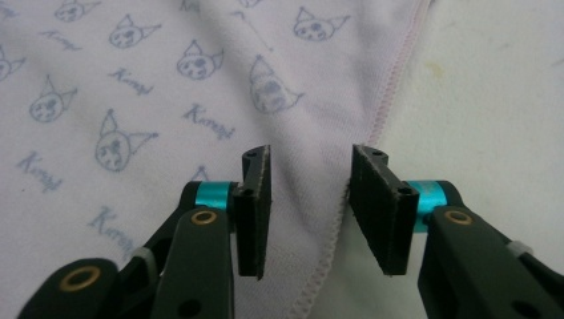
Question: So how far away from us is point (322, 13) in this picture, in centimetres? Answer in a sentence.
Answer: From where the picture was taken, point (322, 13) is about 16.0 cm away.

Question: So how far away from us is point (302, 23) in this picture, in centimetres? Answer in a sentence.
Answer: The distance between the lens and point (302, 23) is 15.3 cm.

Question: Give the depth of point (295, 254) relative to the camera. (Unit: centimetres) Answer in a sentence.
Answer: The estimated depth of point (295, 254) from the camera is 8.9 cm.

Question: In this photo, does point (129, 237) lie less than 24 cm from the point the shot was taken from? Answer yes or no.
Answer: yes

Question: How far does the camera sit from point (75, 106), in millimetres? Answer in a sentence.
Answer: The range from the camera to point (75, 106) is 141 mm.

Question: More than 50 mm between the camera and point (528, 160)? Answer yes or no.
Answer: yes

